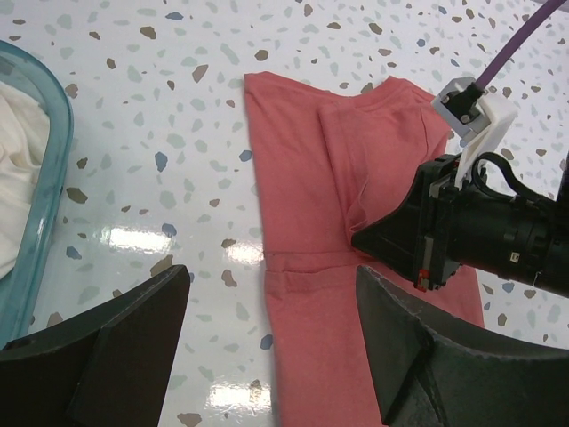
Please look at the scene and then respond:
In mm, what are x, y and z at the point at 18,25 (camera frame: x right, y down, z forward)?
(-283, -198, 357)

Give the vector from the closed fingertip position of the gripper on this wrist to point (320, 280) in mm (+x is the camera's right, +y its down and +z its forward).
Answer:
(40, 43, 216)

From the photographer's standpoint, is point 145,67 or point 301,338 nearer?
point 301,338

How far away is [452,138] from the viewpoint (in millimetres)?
458

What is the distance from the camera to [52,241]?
31.5 centimetres

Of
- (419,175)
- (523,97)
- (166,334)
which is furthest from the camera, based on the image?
(523,97)

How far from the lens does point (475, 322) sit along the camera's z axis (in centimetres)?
39.7

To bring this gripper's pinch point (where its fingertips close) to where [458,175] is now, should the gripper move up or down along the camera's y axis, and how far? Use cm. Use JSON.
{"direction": "up", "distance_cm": 5.3}

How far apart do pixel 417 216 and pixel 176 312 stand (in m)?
0.212

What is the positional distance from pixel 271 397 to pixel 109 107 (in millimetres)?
335

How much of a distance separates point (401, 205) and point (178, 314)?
0.679 ft

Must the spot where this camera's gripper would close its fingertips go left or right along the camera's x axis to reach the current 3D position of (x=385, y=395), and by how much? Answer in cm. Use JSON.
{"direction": "right", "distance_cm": 3.7}

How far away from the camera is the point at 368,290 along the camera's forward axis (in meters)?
0.127

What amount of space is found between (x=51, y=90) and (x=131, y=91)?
101mm

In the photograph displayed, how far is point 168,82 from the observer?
381 millimetres

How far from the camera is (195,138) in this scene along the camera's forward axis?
373mm

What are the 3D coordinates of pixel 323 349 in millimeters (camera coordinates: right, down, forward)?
(33, 134, 350)

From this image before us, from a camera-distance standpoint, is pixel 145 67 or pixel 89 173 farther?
pixel 145 67

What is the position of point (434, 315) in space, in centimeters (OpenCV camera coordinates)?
(3.9, 2.7, 9.2)

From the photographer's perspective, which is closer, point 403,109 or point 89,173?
point 89,173

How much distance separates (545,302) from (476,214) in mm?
288

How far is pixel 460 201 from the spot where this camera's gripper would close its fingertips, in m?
0.164

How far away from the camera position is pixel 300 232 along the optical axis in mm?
373

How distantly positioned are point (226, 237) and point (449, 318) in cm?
28.5

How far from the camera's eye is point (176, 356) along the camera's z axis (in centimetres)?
31.6

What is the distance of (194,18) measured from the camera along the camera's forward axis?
41.0 centimetres

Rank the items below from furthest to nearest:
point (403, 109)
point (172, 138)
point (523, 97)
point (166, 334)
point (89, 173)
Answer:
point (523, 97), point (403, 109), point (172, 138), point (89, 173), point (166, 334)
